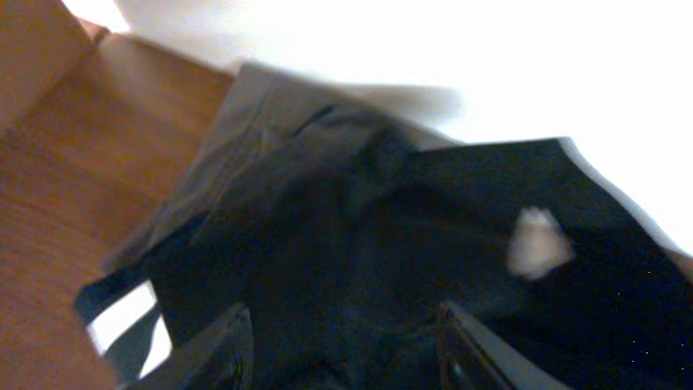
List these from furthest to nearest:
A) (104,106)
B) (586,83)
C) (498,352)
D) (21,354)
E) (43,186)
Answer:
1. (104,106)
2. (43,186)
3. (21,354)
4. (586,83)
5. (498,352)

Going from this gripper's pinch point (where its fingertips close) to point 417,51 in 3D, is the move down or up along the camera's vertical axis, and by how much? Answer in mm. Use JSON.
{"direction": "up", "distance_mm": 137}

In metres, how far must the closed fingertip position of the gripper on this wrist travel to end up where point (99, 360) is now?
0.252

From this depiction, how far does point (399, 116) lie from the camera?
0.316 m

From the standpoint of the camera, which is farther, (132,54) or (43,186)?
(132,54)

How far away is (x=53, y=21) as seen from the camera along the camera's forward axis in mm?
323

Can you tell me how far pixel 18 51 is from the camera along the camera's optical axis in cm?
30.6

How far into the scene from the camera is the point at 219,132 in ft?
0.960

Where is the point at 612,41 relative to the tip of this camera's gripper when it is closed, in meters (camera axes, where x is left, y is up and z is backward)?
(-0.149, 0.120, -0.099)

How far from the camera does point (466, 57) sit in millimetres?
241

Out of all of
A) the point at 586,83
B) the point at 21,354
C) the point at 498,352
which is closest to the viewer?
the point at 498,352

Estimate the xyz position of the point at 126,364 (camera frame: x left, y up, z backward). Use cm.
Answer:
(9.9, -7.5, -15.5)

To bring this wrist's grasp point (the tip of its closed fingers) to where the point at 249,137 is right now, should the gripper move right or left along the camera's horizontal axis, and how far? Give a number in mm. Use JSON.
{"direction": "left", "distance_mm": 79}

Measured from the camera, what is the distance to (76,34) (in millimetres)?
346

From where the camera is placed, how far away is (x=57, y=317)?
0.260 meters

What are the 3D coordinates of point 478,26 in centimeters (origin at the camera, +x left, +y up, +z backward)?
(-8.1, 10.6, -21.9)

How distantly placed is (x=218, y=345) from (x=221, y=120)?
25.9 centimetres

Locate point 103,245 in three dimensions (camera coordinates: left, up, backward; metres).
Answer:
(0.198, -0.040, -0.282)

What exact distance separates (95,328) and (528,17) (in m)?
0.279

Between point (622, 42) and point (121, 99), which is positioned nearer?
point (622, 42)

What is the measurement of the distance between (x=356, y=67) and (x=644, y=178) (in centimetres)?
23.9

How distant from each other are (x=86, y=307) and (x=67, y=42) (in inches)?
11.45

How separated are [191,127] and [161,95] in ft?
0.161

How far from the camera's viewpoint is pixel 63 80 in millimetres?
341

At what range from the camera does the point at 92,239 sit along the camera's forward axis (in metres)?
0.283

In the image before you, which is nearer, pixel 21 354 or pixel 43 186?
pixel 21 354
